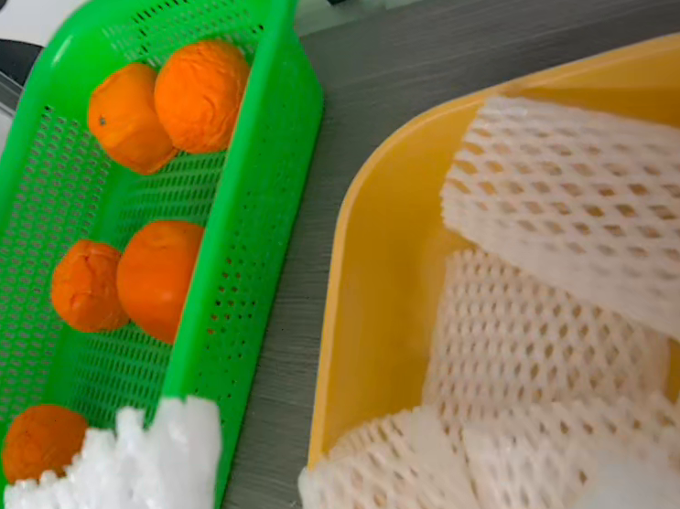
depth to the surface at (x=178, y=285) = 342 mm
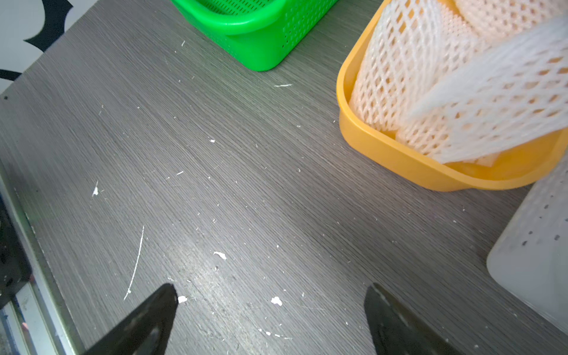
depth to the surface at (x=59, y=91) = 351 mm
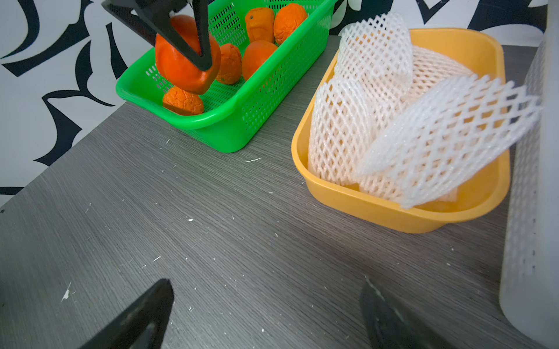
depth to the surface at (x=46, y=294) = 261 mm
